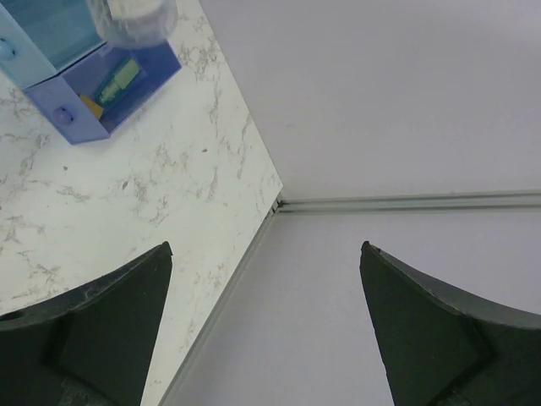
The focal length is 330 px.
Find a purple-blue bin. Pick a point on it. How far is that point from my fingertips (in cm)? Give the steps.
Where the fingertips would meet: at (264, 249), depth ~ 14.9 cm
Purple-blue bin: at (55, 96), depth ~ 34.1 cm
Ahead = object depth - fingertip depth = 34.1 - 14.9 = 19.2 cm
Right of the fingertips ~ -22.1 cm
Down from the fingertips ~ -13.2 cm
Distance = sqrt(ahead**2 + right**2 + down**2) = sqrt(19.2**2 + (-22.1)**2 + (-13.2)**2) = 32.1 cm
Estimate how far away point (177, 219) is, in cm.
53.8
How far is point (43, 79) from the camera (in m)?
0.328
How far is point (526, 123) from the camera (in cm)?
51.8
